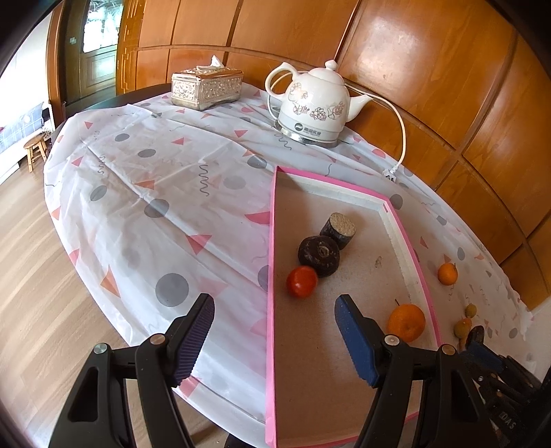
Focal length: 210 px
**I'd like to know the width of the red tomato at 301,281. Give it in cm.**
Probably around 3cm.

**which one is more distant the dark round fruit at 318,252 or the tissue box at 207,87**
the tissue box

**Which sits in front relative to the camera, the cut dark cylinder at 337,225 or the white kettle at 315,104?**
That would be the cut dark cylinder.

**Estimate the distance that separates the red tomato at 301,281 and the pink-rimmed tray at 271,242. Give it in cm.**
Roughly 4cm.

